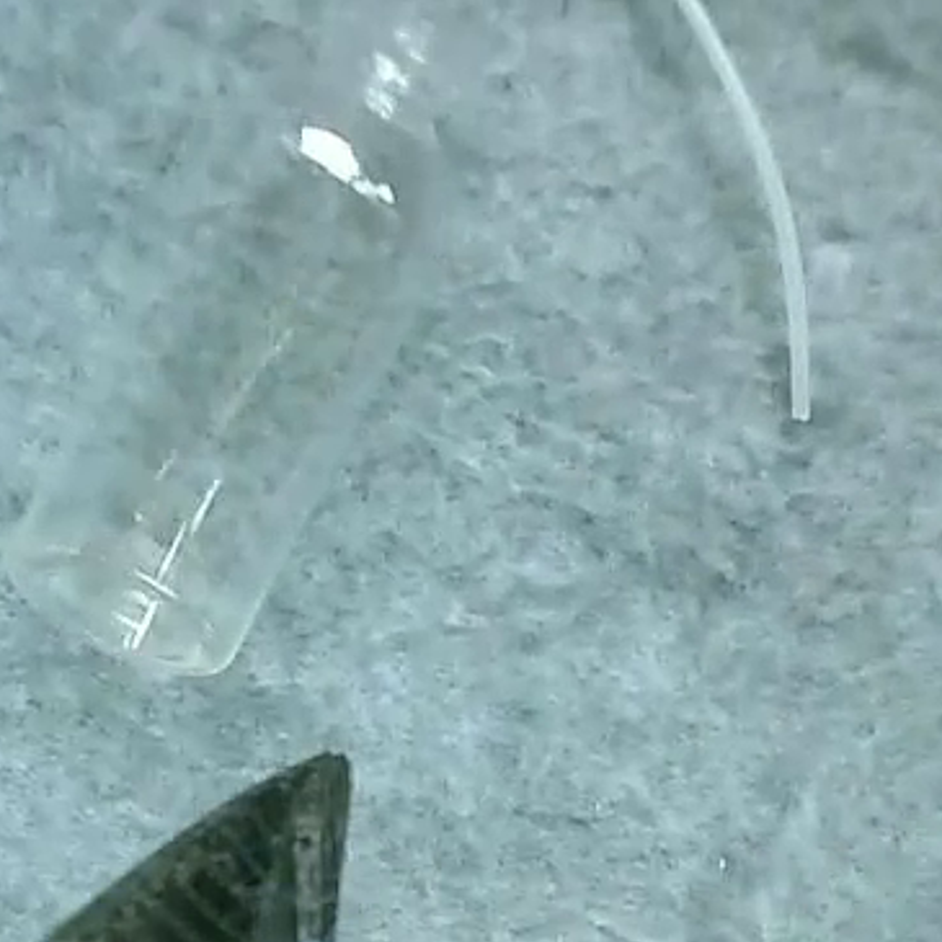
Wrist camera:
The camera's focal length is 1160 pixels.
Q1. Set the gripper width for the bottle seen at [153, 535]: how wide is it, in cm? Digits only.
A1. 3.8

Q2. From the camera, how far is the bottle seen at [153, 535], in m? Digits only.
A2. 0.219

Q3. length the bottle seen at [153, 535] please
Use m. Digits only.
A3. 0.119

